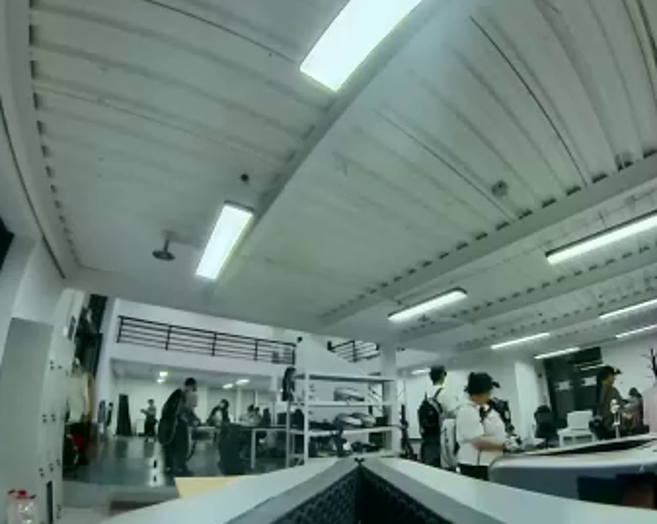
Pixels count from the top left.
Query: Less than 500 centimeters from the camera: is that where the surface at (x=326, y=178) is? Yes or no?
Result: Yes
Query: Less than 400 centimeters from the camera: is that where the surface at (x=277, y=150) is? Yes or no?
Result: Yes
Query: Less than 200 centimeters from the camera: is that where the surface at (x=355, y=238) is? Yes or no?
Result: No
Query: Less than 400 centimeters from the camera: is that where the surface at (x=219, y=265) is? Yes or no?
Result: Yes
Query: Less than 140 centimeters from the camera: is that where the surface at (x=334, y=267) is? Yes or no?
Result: No
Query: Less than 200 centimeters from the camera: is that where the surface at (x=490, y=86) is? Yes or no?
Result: Yes
